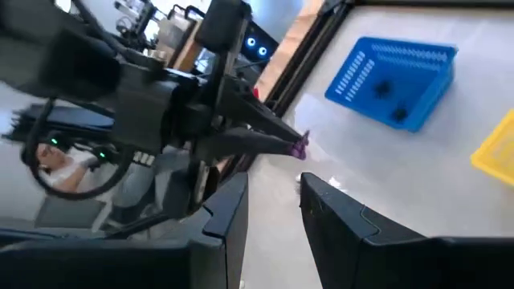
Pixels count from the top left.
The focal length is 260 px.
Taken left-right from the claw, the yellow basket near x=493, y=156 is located 21.4 cm to the right.
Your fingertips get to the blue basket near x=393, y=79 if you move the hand 20.5 cm to the right, 0.7 cm up and 31.8 cm forward.
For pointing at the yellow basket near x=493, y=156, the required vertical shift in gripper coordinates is down.
